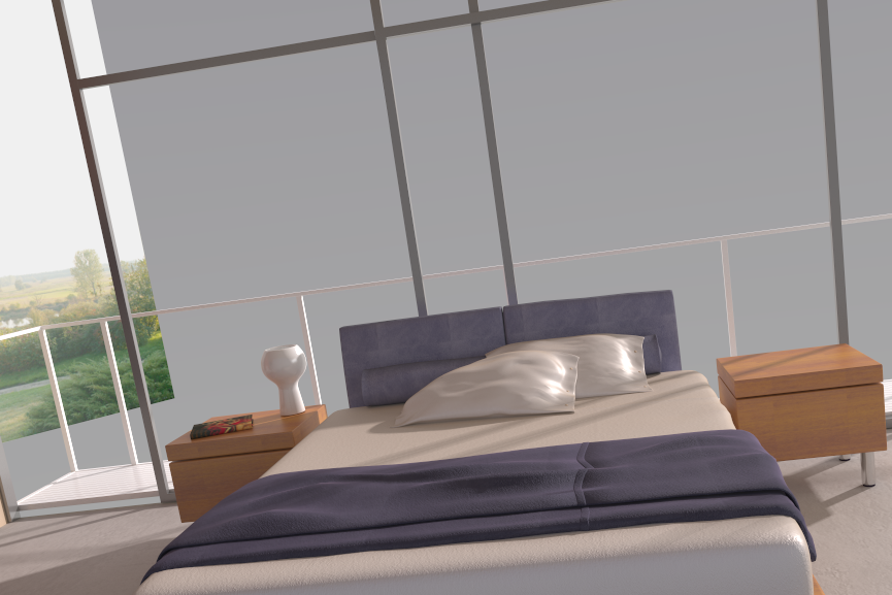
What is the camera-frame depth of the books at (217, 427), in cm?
449.7
